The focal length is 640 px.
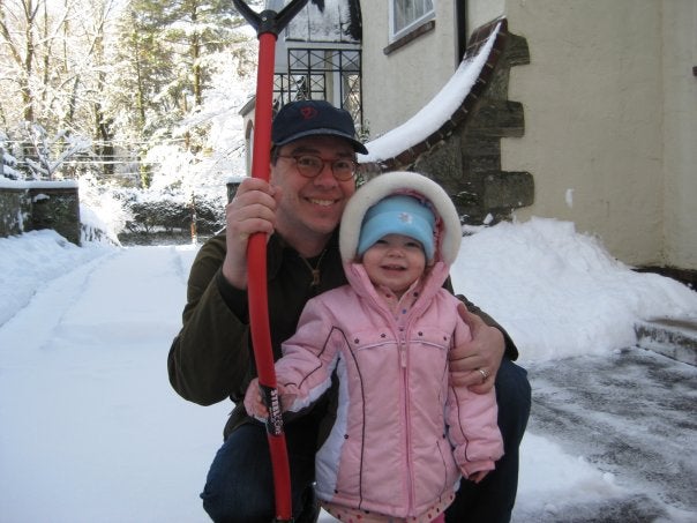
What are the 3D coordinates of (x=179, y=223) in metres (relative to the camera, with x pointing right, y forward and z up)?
(-4.92, 18.61, 1.11)

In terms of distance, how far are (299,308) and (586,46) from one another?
12.5 ft

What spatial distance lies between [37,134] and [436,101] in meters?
14.0

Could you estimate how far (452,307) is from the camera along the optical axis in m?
1.62

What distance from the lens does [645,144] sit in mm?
4668

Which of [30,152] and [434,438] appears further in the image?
[30,152]

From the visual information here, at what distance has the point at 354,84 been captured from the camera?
8.82 m

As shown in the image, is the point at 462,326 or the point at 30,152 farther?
the point at 30,152

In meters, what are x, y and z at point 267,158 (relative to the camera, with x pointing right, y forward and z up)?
(-0.16, 1.25, 0.20)

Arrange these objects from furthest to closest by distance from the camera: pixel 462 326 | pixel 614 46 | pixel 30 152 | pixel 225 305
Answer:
pixel 30 152 > pixel 614 46 > pixel 462 326 > pixel 225 305

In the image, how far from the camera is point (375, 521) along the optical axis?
1.46 m

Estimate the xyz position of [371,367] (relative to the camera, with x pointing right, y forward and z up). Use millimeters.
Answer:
(52, 1478, -245)

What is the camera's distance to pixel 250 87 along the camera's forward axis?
18.2 meters

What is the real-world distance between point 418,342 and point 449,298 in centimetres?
20

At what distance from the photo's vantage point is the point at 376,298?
5.01 feet

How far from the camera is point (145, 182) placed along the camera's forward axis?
67.5 ft

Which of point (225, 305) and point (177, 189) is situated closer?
point (225, 305)

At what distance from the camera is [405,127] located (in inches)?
187

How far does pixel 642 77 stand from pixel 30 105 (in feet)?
53.6

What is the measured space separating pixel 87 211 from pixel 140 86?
1084cm

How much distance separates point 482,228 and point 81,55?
681 inches

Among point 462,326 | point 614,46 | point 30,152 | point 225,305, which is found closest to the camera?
point 225,305

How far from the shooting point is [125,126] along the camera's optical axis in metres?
22.0
